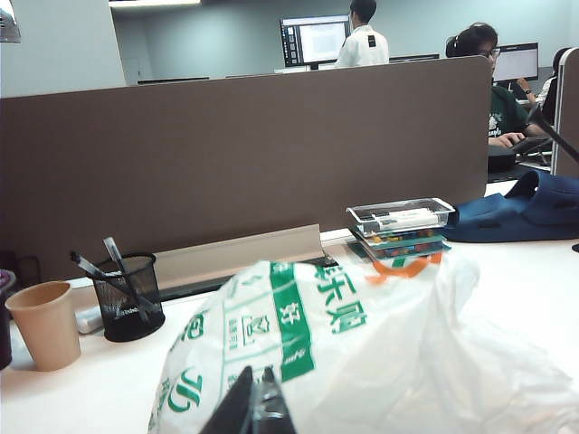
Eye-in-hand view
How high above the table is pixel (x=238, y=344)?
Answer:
Roughly 13.3 centimeters
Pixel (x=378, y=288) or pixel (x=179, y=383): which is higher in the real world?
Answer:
Pixel (x=378, y=288)
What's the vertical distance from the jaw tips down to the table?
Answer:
Roughly 24.0 centimeters
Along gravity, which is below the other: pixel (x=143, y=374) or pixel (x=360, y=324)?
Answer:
Pixel (x=143, y=374)
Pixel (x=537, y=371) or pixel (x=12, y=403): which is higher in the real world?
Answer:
Pixel (x=537, y=371)
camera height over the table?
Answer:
Roughly 30.3 centimeters
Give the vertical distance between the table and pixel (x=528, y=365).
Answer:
Roughly 16.5 centimeters
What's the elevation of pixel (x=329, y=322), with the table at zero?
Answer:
Roughly 15.0 centimeters
